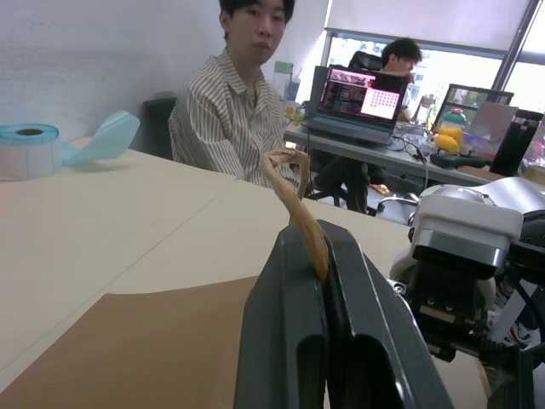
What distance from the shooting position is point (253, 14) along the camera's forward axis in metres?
0.835

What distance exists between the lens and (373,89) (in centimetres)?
120.5

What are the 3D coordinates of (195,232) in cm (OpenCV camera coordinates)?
(-12.8, 3.9, 51.9)

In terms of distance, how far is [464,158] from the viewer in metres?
1.097

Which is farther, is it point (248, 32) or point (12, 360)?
point (248, 32)

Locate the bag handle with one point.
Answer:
(295, 191)

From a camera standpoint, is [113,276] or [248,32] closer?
[113,276]

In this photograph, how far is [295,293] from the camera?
6.1 centimetres

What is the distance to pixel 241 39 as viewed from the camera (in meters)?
0.869

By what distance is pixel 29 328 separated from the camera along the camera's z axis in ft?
1.021

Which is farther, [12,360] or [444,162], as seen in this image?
[444,162]

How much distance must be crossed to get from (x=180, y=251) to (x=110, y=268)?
0.093 meters

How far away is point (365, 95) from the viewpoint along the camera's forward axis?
121.9 centimetres

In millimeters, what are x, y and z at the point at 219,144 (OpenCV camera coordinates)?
(-151, -160, 858)

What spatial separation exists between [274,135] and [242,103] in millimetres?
144

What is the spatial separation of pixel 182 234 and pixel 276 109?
0.619 meters

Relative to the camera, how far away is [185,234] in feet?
1.662

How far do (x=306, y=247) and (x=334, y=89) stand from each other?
1277 millimetres
